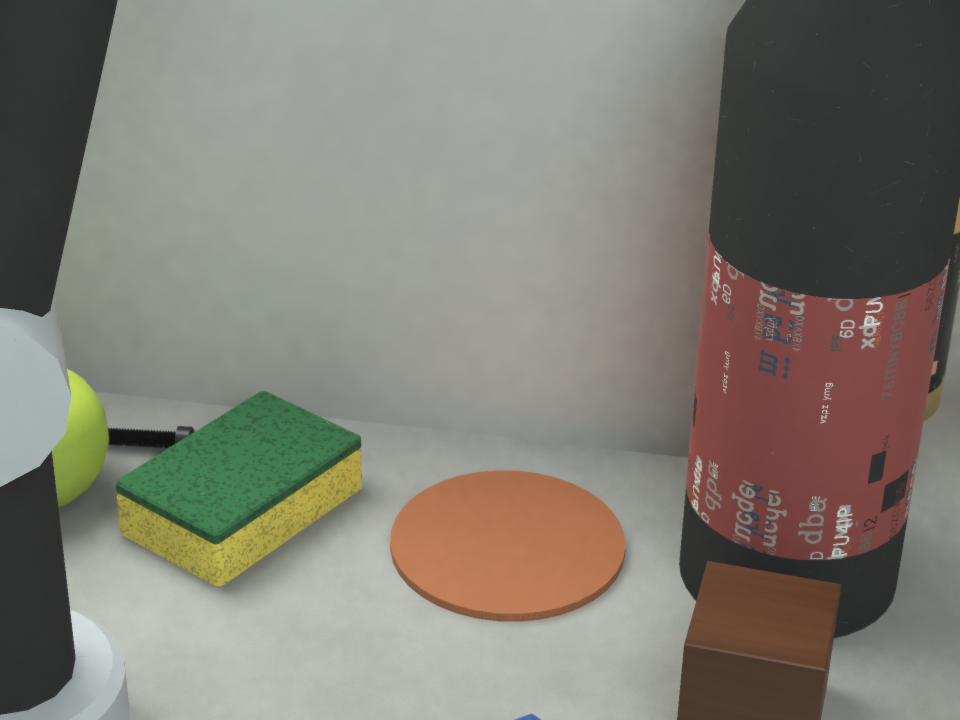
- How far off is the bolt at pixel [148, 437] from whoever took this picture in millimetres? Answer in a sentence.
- It's roughly 888 mm from the lens.
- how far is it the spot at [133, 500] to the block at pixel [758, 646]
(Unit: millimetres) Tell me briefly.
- About 265 mm apart.
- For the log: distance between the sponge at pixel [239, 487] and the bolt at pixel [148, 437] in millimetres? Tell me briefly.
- Straight line: 82 mm.
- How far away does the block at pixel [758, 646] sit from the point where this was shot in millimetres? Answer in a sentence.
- It's 713 mm away.
